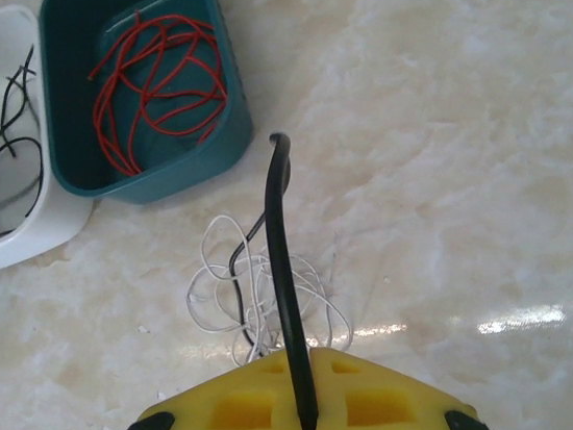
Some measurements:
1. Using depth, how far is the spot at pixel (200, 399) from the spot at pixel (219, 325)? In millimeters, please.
261 millimetres.
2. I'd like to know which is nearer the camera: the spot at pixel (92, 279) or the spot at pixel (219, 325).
The spot at pixel (219, 325).
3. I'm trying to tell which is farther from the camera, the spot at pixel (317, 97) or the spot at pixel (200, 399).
The spot at pixel (317, 97).
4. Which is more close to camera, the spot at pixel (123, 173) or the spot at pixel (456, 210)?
The spot at pixel (456, 210).
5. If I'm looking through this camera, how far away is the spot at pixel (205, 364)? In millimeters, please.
315 millimetres.
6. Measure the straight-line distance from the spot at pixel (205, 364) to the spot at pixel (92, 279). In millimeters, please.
136 millimetres.
